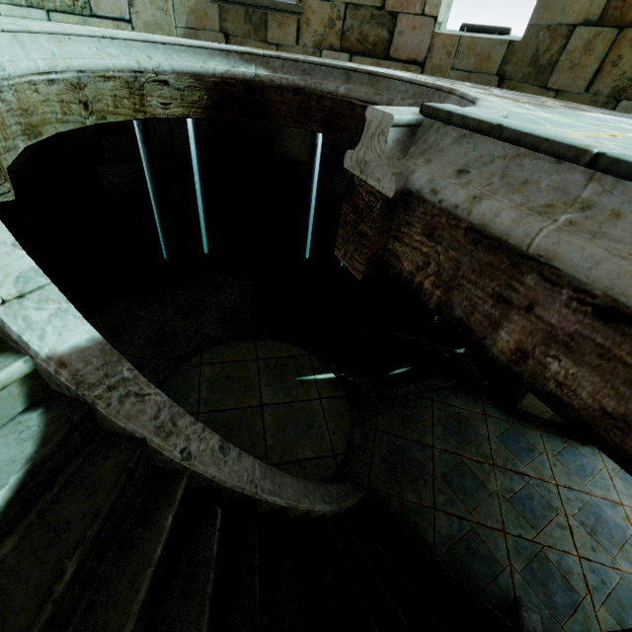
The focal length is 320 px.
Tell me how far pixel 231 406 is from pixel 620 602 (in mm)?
5633

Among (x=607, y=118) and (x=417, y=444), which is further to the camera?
(x=417, y=444)

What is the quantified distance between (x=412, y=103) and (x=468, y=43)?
3.13m

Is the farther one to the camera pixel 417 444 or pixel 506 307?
pixel 417 444

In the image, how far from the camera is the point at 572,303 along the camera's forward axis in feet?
2.86

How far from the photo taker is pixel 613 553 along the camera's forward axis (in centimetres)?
423

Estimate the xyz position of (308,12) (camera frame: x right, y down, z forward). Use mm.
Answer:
(-124, -5064, 5270)

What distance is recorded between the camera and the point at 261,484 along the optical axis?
2367mm

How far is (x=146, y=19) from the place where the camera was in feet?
16.1

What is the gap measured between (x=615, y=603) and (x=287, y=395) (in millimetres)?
4911

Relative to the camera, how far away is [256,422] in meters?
5.05

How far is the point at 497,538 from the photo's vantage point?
4.20 m

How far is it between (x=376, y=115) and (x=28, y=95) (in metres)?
2.73

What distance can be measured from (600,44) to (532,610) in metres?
6.66

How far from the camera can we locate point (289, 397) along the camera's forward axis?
5473mm

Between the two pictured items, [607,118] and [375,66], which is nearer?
[607,118]

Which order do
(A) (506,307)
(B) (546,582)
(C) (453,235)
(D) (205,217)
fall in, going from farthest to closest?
(D) (205,217) > (B) (546,582) > (C) (453,235) > (A) (506,307)

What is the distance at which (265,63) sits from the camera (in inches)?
139

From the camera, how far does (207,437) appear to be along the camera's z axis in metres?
2.09

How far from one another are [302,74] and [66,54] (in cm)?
220

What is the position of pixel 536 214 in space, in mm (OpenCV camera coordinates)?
(623, -286, 892)

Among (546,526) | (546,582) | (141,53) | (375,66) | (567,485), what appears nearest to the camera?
(141,53)

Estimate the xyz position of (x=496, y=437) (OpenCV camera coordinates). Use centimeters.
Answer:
(305, 206, 534)
